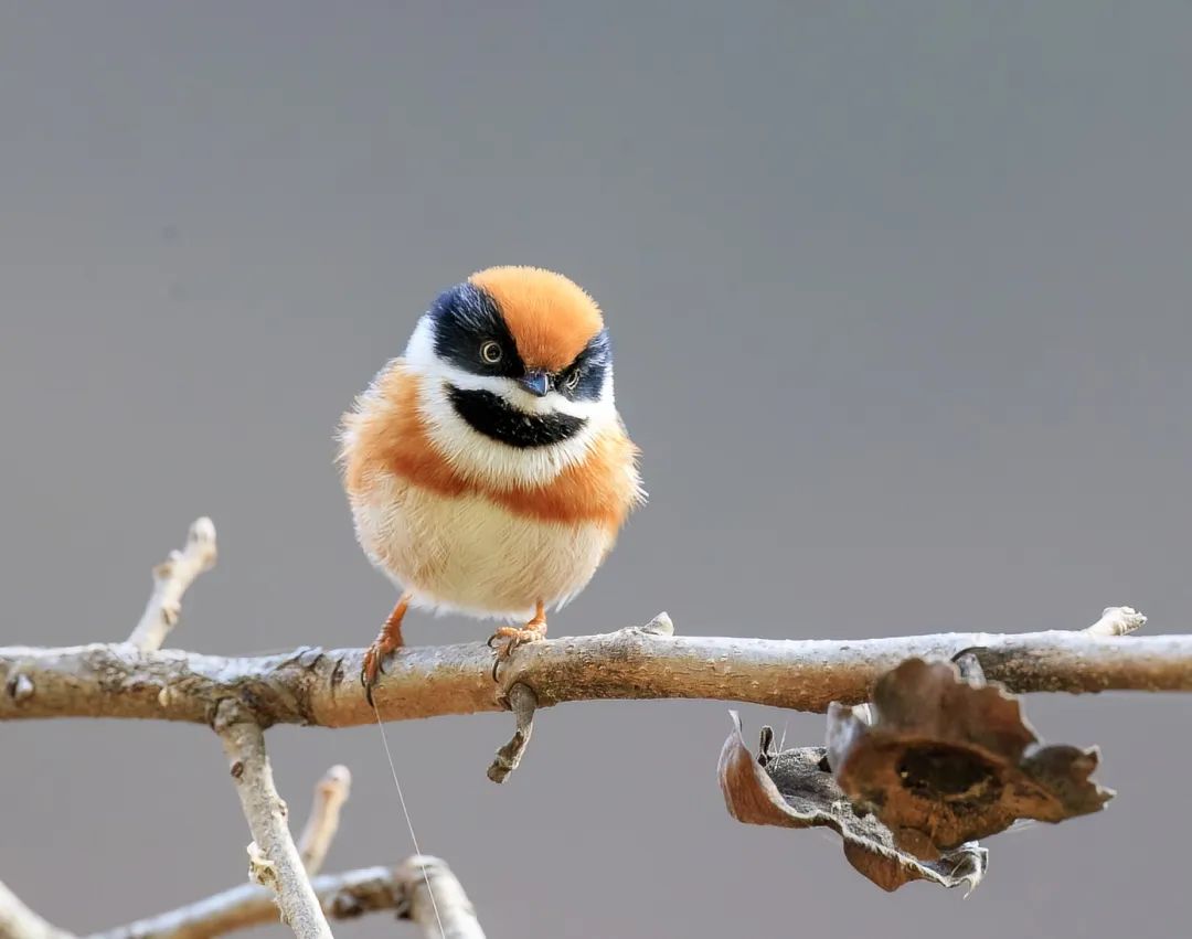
Give me the range from the camera to the bird located at (492, 459). Answer in centimeters. Return JSON. -> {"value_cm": 31.1}
Find the distance between point (564, 332) and the camera. Answer in centimeters. Return JSON. -> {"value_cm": 30.4}
I'd like the distance from the camera to point (532, 443). Answer in centimeters. Return JSON. -> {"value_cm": 31.2}
What's the z-distance of point (1073, 786) from the camera, in centimeters? Return JSON. -> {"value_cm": 21.6}
Say the depth of point (908, 797). Answer in centimeters. Return JSON. -> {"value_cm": 22.4}
